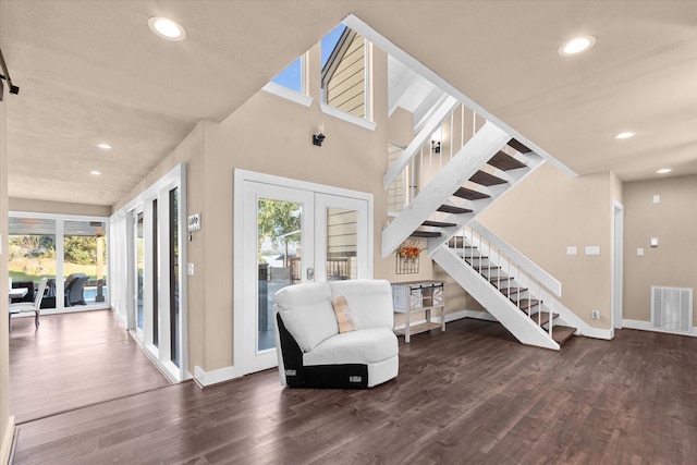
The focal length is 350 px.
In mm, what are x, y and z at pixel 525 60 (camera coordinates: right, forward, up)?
(1114, 2221, 1083)

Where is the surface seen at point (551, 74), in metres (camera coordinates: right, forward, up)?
(1.38, 2.40, 1.07)

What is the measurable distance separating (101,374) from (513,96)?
475cm

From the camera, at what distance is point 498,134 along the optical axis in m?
3.74

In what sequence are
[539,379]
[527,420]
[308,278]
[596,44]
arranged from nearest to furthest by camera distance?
[596,44] → [527,420] → [539,379] → [308,278]

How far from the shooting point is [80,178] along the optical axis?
17.8 ft

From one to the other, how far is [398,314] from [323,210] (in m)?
2.10

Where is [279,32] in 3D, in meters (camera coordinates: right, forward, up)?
(-0.38, 1.92, 1.09)

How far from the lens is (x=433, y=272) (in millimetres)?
6172

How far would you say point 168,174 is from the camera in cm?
396

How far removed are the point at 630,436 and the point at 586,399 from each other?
1.98 ft

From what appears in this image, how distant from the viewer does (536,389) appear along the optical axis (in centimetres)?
322

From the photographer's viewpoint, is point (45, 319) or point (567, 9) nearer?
point (567, 9)

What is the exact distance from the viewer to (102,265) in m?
8.29

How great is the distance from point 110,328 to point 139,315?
825mm

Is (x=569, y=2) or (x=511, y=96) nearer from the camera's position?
(x=569, y=2)

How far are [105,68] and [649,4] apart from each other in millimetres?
3084

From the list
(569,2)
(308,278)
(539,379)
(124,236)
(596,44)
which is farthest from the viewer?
(124,236)

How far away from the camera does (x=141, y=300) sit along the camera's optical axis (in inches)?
228

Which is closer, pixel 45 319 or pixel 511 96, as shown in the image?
pixel 511 96

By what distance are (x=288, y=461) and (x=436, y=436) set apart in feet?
3.28

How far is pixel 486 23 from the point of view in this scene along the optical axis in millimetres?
1857

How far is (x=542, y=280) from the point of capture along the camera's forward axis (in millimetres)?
4910
